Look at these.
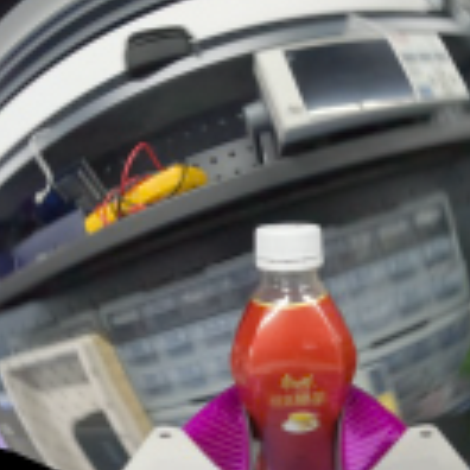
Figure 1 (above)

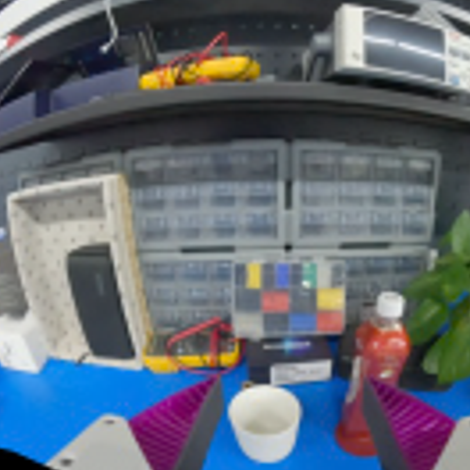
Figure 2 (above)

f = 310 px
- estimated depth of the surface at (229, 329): 563 mm
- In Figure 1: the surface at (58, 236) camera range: 398 mm
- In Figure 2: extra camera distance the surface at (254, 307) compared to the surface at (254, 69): 130 mm
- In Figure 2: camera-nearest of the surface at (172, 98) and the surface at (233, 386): the surface at (172, 98)
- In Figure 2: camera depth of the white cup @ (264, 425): 377 mm
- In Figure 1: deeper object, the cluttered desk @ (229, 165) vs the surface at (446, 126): the cluttered desk @ (229, 165)
